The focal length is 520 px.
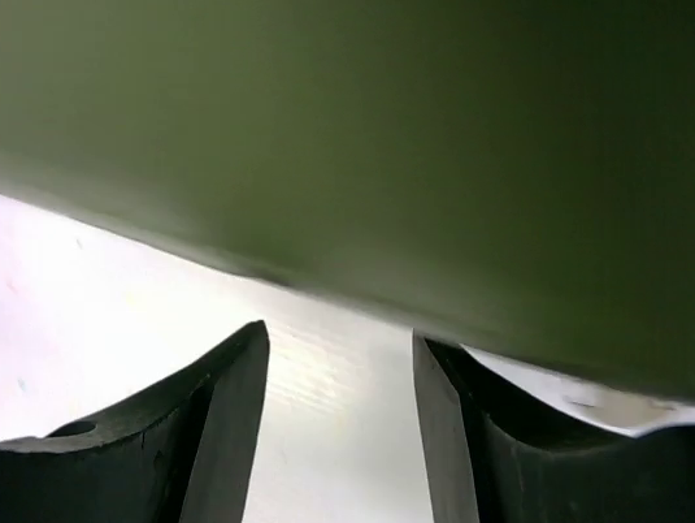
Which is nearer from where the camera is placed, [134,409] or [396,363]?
[134,409]

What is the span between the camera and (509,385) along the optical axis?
0.301 ft

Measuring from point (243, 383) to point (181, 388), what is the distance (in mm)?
25

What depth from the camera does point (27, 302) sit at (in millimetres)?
291

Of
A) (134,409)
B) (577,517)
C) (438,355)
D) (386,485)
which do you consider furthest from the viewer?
(386,485)

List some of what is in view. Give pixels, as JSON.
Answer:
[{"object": "blurred green shell", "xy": [394, 117]}]

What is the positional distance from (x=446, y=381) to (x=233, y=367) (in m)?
0.04

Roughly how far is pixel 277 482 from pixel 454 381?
0.19 metres

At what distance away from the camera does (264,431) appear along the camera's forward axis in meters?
0.26

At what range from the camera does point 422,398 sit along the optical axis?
12.3cm

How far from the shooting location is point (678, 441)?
0.03 metres

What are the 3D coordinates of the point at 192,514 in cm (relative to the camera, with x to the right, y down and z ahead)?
(-2.5, 4.1, 8.0)

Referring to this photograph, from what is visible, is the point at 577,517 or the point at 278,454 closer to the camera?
the point at 577,517

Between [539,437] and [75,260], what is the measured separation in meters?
0.28

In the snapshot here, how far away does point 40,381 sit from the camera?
0.939 ft

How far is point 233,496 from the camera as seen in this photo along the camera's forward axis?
0.11 metres

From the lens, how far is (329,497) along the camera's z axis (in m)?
0.24

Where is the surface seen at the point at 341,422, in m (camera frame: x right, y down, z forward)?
(-0.003, 0.079, 0.246)
